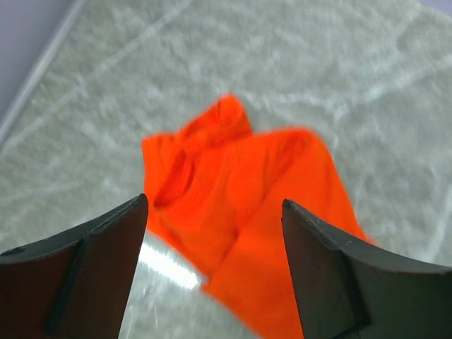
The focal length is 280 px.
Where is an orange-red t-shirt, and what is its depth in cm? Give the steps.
Location: (239, 191)
Edges: (198, 270), (311, 130)
Span in the image = √((311 - 198)² + (270 - 130)²) = 180 px
Actual span ≈ 18.5 cm
Distance = focal length × actual span / span in the image = 280 × 18.5 / 180 = 28.8 cm
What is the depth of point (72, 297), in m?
0.078
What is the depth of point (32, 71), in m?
0.330
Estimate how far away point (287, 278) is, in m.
0.266
